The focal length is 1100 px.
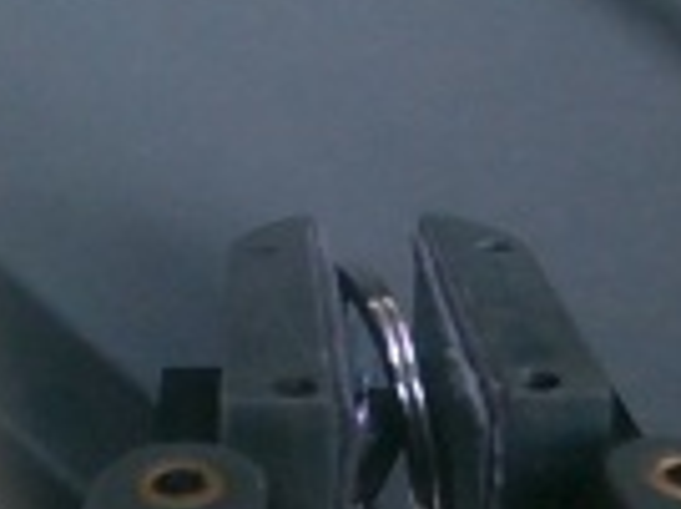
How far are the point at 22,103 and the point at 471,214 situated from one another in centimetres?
6.5

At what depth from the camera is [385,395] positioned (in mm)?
109

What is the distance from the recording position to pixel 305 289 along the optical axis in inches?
3.77

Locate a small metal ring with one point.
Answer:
[390, 440]

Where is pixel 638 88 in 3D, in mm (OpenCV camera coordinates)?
(42, -24, 159)

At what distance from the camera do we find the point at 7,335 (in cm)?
15.2

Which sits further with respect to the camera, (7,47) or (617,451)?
(7,47)

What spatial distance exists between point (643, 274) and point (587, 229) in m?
0.011

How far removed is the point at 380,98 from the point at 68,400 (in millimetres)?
62

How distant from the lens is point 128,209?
0.501 ft

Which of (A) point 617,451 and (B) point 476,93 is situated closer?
(A) point 617,451

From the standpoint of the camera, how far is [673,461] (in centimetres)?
7.6

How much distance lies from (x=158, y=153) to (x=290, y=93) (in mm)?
20

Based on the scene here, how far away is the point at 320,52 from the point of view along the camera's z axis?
0.154 meters

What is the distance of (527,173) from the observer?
6.23 inches

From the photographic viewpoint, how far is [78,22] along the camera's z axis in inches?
5.89

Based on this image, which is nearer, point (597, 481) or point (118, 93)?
point (597, 481)

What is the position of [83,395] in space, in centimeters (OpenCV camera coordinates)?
(-3.7, 2.0, 15.4)
